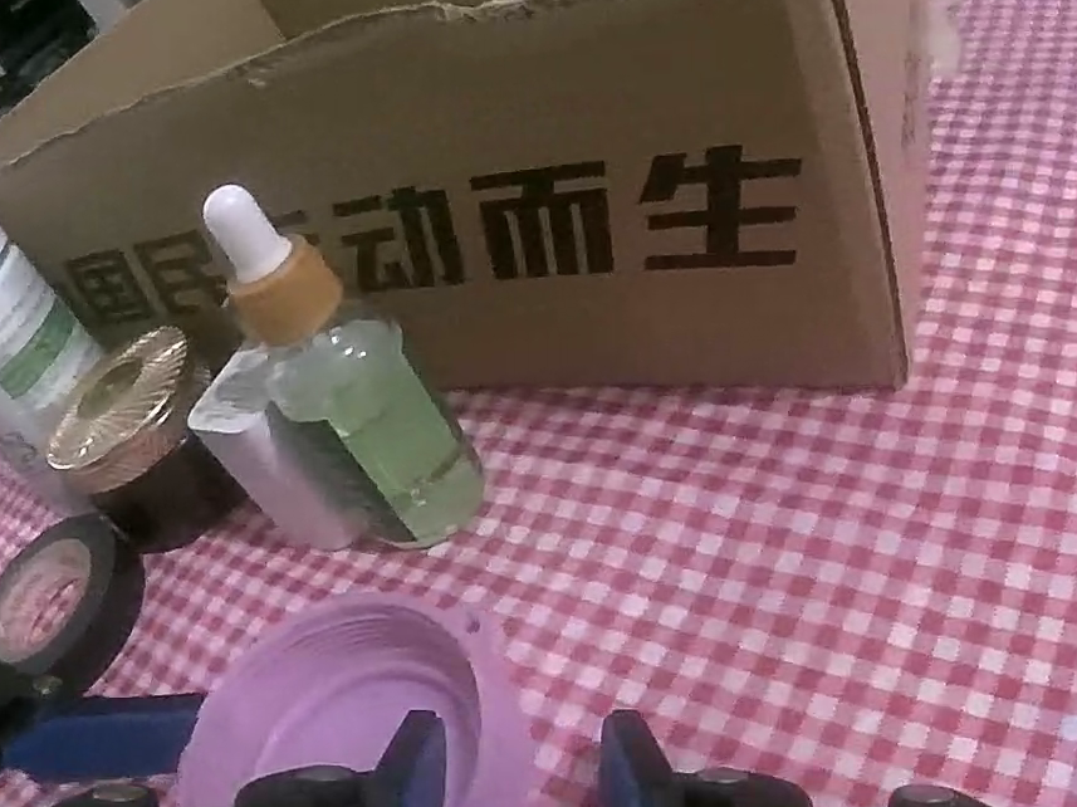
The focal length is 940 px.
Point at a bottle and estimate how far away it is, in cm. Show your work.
Position in the image: (388, 449)
Opposite edges: (273, 399), (396, 324)
Apparent span = √((396 − 273)² + (399 − 324)²) = 144 px
True span ≈ 3.1 cm
Depth = focal length × true span ÷ apparent span = 940 × 3.1 ÷ 144 = 20.2 cm
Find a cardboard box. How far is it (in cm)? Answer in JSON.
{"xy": [583, 86], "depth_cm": 16.0}
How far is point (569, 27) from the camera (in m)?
0.149
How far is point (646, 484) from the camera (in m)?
0.208
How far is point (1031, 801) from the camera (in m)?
0.133
